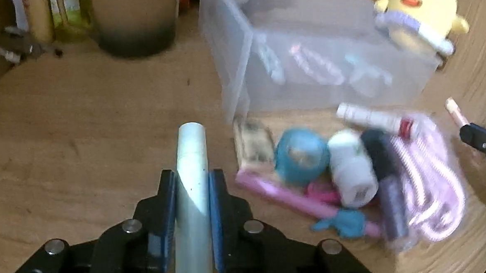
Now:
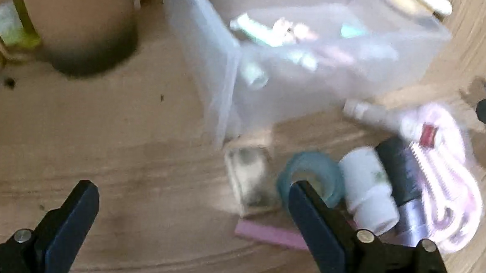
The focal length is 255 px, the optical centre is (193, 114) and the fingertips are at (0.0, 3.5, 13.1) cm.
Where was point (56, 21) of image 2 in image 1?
[114, 7]
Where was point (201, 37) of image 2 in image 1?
[227, 36]
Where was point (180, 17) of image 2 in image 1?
[212, 23]
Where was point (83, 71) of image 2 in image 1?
[125, 55]
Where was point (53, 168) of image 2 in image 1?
[88, 117]
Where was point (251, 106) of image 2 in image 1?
[260, 90]
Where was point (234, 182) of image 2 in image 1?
[239, 143]
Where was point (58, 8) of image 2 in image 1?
out of view
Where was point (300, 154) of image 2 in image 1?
[295, 131]
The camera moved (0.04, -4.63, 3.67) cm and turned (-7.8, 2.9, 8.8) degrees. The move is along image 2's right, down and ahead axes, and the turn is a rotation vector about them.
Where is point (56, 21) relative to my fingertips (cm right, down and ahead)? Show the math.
Match in image 1: (114, 7)
Lens distortion: noticeable, but triangulation still works here
Corrected for the turn = (114, 7) rotated by (7.8, -2.9, -8.8) degrees = (74, -23)
Disparity in y = -23 - 21 = -44 px
Pixels from centre = -23 - 114 = -137 px
Depth = (focal length · move down - pixels from centre · move ahead) / disparity = (255 · (-4.63) - (-137) · 3.67) / (-44) = (-1180.65 - (-502.79)) / (-44) = -677.86 / (-44) = 15.4 cm
Right of the camera ≈ -9.8 cm
Down from the camera ≈ -6.6 cm
Offset = (right, down, depth) - fingertips = (-9.8, -6.6, 15.4) - (0.0, 3.5, 13.1) = (-9.8, -10.1, 2.3) cm
Between the fingers? no
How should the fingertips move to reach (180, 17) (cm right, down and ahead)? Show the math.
Match in image 1: (212, 23)
Lens distortion: small
Corrected for the turn = (212, 23) rotated by (7.8, -2.9, -8.8) degrees = (182, -19)
Disparity in y = -19 - 17 = -36 px
Pixels from centre = -19 - 114 = -133 px
Depth = (focal length · move down - pixels from centre · move ahead) / disparity = (255 · (-4.63) - (-133) · 3.67) / (-36) = (-1180.65 - (-488.11)) / (-36) = -692.54 / (-36) = 19.2 cm
Right of the camera ≈ -1.1 cm
Down from the camera ≈ -7.7 cm
Offset = (right, down, depth) - fingertips = (-1.1, -7.7, 19.2) - (0.0, 3.5, 13.1) = (-1.1, -11.2, 6.1) cm
Between the fingers? no
